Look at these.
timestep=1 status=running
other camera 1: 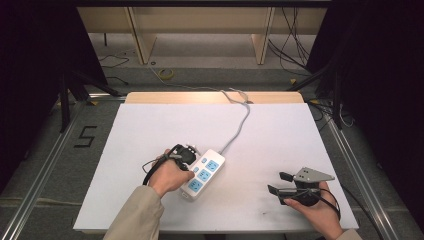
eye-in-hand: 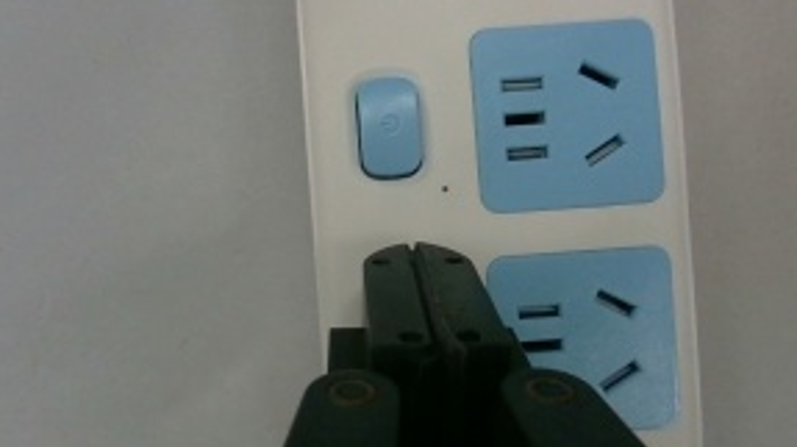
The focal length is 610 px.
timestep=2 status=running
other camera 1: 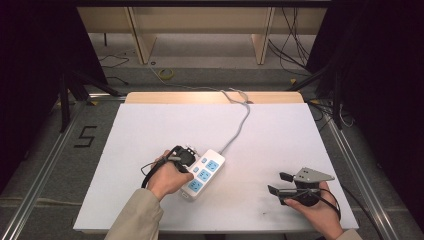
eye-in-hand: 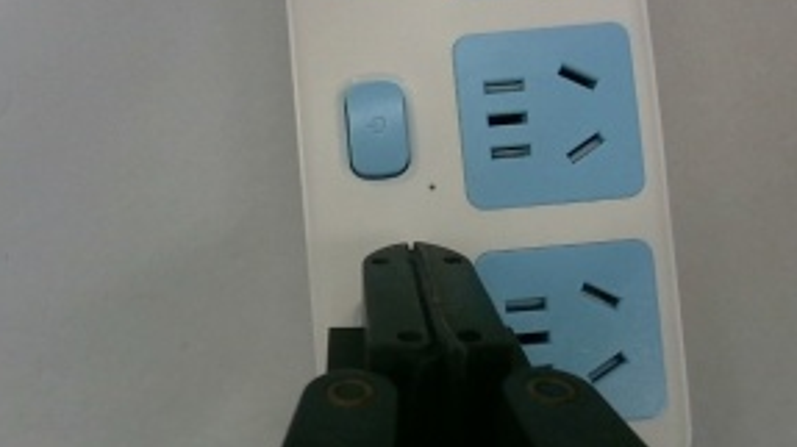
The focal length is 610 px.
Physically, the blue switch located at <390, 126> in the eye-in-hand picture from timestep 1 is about 0.7 inches in length.
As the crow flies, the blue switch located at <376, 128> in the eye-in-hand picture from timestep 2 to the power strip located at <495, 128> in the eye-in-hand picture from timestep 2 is 0.9 inches.
